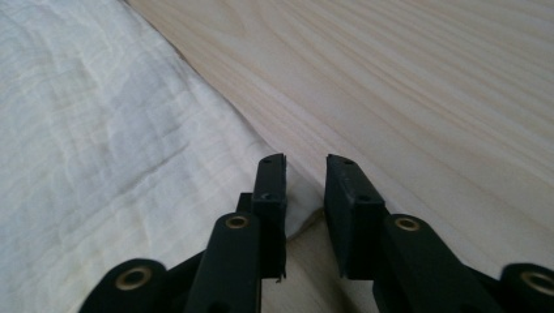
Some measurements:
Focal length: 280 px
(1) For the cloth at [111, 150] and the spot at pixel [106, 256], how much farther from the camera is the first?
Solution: 22 millimetres
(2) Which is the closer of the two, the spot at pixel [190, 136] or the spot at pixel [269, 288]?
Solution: the spot at pixel [269, 288]
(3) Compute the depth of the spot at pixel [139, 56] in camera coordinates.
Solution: 160 millimetres
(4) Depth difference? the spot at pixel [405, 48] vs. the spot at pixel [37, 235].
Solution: 27 millimetres
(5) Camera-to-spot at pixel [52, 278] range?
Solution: 109 millimetres
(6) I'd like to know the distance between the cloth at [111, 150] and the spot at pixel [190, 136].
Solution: 38 millimetres
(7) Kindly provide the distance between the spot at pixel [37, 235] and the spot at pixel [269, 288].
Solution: 100 millimetres
